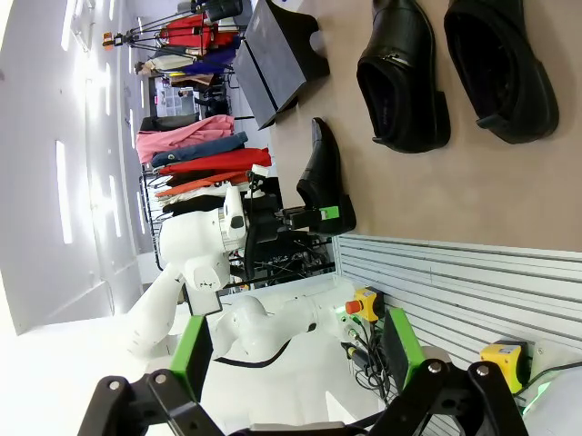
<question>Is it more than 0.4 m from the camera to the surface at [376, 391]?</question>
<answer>yep</answer>
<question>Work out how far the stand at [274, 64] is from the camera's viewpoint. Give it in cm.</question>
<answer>74.6</answer>
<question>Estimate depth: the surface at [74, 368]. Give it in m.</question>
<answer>1.393</answer>
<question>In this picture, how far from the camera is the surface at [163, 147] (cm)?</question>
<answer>207.9</answer>
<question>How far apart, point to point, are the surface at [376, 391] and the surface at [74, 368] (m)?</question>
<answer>1.544</answer>
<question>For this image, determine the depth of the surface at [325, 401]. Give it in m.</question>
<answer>1.244</answer>
